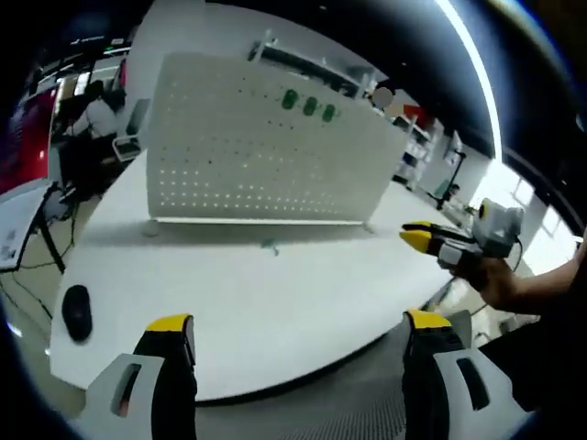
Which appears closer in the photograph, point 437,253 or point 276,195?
point 437,253

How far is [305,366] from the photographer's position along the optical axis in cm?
23.7

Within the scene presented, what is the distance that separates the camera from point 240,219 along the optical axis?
1.627 feet

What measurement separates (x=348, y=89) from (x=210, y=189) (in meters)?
3.268

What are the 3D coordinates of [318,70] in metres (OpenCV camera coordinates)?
(0.303, -2.106, 2.043)

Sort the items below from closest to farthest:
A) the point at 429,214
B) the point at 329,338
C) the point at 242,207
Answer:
the point at 329,338 < the point at 242,207 < the point at 429,214

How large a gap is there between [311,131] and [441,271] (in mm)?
709

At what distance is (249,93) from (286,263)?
360 mm

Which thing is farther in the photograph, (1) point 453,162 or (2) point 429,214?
(1) point 453,162

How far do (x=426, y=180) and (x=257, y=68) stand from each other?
5.408 meters

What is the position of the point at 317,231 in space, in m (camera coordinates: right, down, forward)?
(0.062, 0.021, 0.570)

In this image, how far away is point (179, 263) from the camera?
1.040 feet

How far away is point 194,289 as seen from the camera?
0.289 meters

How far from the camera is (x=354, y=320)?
1.101ft

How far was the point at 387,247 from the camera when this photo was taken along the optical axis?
621 millimetres

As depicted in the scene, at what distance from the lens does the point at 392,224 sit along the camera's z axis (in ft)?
2.723

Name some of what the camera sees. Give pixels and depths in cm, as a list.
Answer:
- white perforated mounting plate (266, 151): 39.9 cm
- small green hook (269, 246): 44.8 cm
- white table (275, 302): 32.5 cm

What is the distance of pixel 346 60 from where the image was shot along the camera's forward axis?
2313 mm
